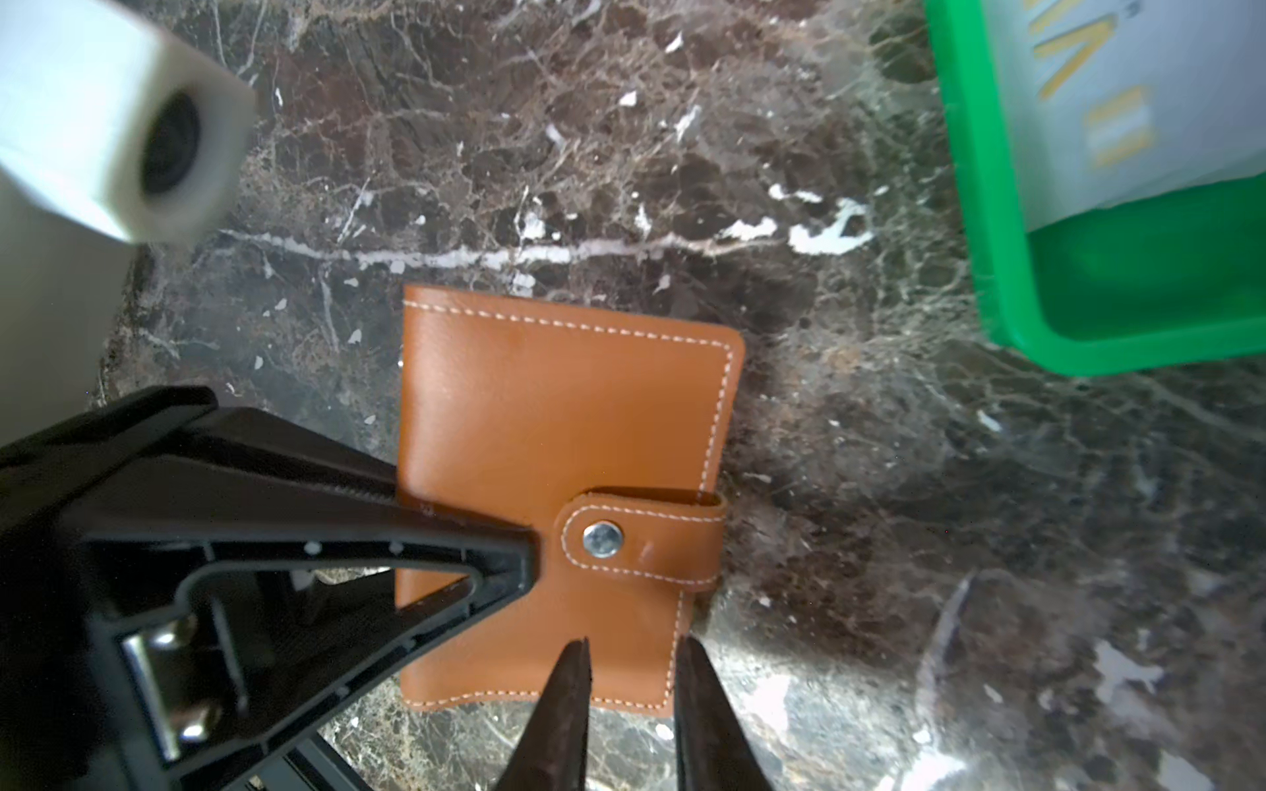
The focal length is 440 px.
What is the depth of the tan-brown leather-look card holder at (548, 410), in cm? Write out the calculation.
Actual size: about 7.2 cm
Edge pixels: (420, 498), (726, 508)
Size in the image = sqrt((726 - 420)^2 + (508 - 498)^2) = 306 px
Depth = focal length * actual size / size in the image = 440 * 7.2 / 306 = 10.4 cm
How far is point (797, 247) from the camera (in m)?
0.128
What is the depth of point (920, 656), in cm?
11.6
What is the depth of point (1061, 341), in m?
0.074
